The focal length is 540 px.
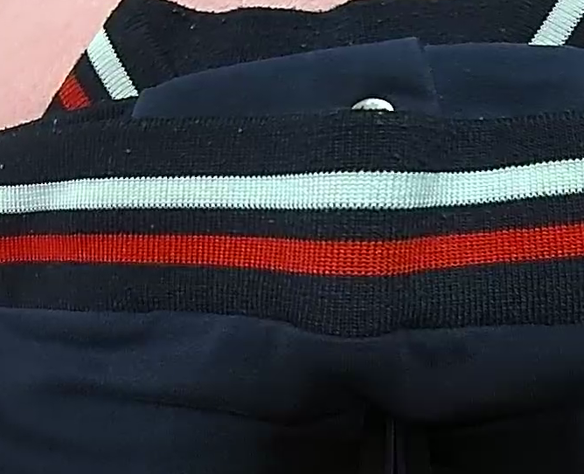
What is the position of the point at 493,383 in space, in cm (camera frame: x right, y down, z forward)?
(4.1, 3.0, 10.2)

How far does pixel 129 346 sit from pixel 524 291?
9.3 centimetres

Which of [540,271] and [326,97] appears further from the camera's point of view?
[326,97]

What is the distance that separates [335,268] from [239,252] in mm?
22

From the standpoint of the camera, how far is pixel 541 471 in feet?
0.33

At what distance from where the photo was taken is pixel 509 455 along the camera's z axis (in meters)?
0.10

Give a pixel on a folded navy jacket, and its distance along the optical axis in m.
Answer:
(412, 395), 0.107 m

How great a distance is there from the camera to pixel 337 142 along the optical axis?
0.386 ft

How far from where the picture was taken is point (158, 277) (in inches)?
4.92

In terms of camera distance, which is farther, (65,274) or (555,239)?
(65,274)

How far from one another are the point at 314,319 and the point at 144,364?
0.149 ft

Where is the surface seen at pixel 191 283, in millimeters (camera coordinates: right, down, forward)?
(-23, 10, 122)

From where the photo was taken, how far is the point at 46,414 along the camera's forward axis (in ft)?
0.45

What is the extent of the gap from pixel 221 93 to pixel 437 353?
0.09 metres

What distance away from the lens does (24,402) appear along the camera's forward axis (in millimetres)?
139

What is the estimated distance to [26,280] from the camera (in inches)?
5.56

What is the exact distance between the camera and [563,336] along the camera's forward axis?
9.7cm
